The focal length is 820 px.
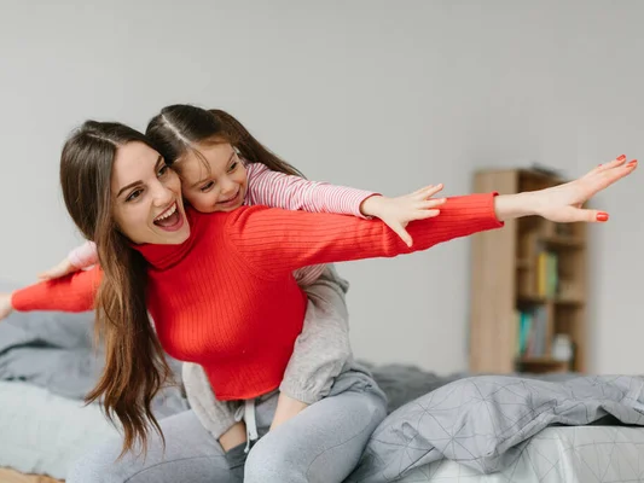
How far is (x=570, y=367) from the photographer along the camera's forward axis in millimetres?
4837

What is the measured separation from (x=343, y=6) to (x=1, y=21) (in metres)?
1.62

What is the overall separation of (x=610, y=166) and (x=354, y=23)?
2830 mm

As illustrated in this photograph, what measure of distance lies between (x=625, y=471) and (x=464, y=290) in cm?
312

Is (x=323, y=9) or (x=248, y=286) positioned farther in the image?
(x=323, y=9)

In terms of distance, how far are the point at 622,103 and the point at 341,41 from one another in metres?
2.14

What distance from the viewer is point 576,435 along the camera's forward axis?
1260 mm

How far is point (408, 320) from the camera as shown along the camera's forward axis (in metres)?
4.02

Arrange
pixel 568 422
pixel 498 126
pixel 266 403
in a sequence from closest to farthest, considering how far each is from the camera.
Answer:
pixel 568 422
pixel 266 403
pixel 498 126

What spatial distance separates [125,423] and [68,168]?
0.46 m

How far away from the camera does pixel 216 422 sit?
62.5 inches

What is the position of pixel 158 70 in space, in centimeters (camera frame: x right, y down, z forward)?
(-62, -65, 312)

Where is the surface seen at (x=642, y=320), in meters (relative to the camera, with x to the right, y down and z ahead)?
(1.90, 0.47, 4.85)

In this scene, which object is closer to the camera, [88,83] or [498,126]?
[88,83]

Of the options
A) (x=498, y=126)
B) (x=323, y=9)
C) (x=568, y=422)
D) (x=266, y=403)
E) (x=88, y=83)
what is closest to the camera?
(x=568, y=422)

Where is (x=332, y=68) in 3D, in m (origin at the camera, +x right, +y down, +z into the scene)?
(0.05, -0.79, 3.72)

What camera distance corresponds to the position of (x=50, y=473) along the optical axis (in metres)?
1.96

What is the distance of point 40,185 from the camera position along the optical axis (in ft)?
9.31

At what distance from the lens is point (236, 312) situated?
1407mm

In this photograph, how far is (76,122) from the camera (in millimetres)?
2904

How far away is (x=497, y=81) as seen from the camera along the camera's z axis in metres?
4.54

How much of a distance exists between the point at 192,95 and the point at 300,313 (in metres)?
1.86

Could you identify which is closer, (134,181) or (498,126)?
(134,181)
